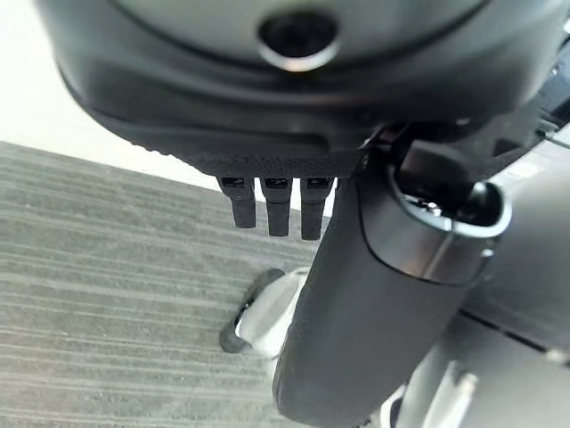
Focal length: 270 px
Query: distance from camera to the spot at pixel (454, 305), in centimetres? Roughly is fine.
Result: 6cm
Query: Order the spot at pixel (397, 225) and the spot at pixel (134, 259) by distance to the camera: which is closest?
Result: the spot at pixel (397, 225)
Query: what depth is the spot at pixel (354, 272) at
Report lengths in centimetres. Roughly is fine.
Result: 6cm
